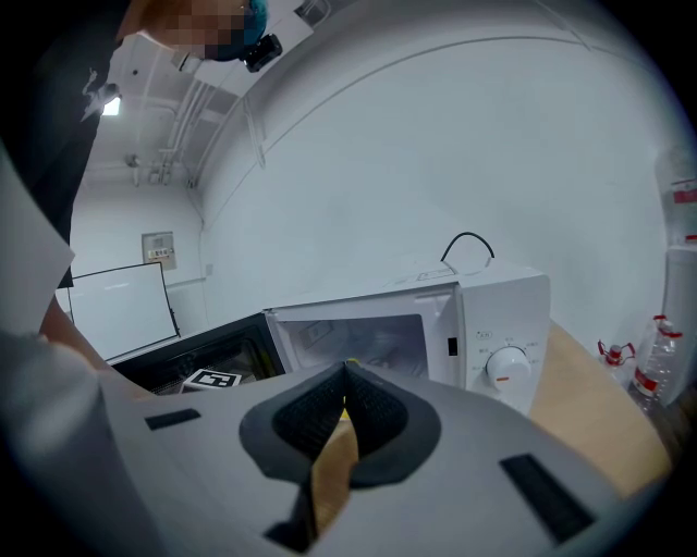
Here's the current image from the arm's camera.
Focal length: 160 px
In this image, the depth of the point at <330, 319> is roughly 23 cm.
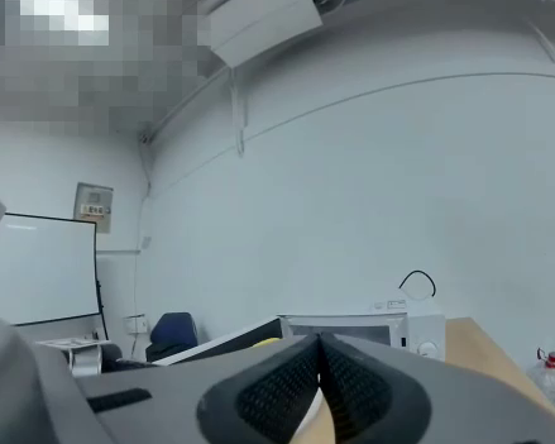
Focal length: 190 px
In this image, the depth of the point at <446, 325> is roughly 53 cm.
